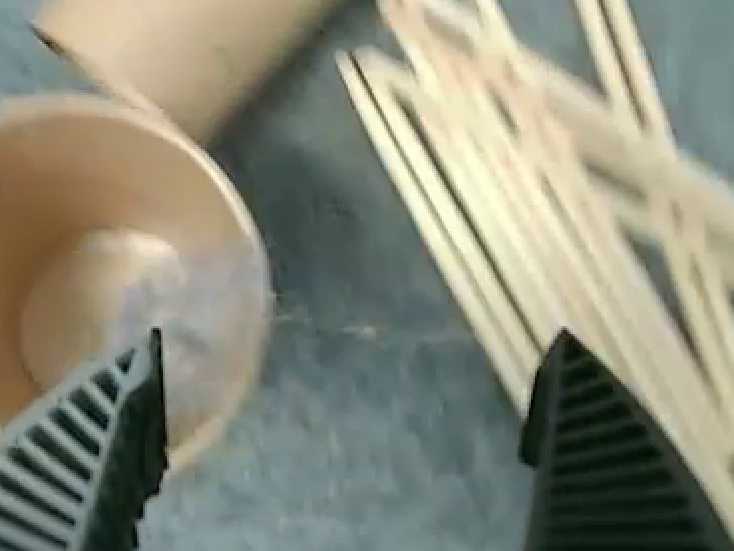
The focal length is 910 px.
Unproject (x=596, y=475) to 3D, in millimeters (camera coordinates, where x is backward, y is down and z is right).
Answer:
(-104, 22, 24)

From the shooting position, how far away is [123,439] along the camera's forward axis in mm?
106

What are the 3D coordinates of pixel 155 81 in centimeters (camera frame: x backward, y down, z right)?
(-20.8, -4.5, -4.9)

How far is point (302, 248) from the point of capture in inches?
9.87

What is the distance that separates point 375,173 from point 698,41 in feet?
0.364

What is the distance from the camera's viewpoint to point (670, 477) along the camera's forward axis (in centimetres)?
10.4

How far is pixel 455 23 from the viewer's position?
0.265 meters

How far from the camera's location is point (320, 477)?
24.6cm

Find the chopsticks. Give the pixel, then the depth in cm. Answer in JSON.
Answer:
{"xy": [582, 216], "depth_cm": 26.3}

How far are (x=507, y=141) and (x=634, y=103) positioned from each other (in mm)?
45

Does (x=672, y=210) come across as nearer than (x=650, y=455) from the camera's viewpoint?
No

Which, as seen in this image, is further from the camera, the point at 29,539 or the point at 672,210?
the point at 672,210

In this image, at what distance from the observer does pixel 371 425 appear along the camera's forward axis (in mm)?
249

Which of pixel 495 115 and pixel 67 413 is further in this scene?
pixel 495 115

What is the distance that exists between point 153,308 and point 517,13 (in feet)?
0.461

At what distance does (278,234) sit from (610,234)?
0.092 m

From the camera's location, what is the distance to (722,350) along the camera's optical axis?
0.269 metres

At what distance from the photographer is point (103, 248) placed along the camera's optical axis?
0.230 m
